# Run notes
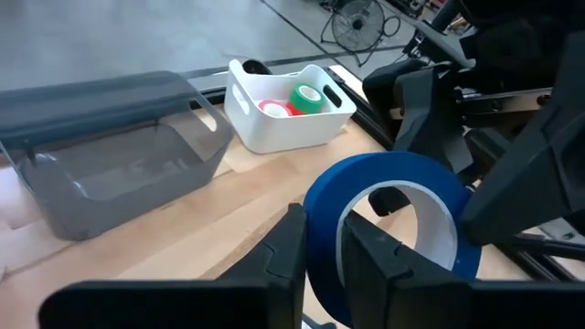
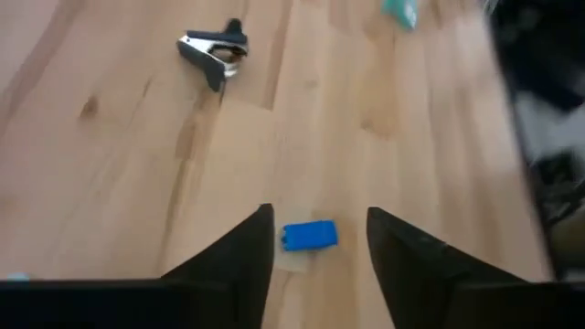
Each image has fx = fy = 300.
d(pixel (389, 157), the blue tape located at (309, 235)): 151 mm.
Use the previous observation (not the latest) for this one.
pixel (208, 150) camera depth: 436 mm.
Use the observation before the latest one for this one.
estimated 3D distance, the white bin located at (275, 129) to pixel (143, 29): 2449 mm.
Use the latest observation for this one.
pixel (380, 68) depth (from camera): 384 mm.
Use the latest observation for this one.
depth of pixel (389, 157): 327 mm.
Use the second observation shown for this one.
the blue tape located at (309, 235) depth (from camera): 228 mm.
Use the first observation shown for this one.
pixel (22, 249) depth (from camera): 268 mm.
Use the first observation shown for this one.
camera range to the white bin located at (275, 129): 462 mm.
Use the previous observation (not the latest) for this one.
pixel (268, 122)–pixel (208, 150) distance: 97 mm.
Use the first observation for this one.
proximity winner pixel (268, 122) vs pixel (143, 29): Pixel (268, 122).
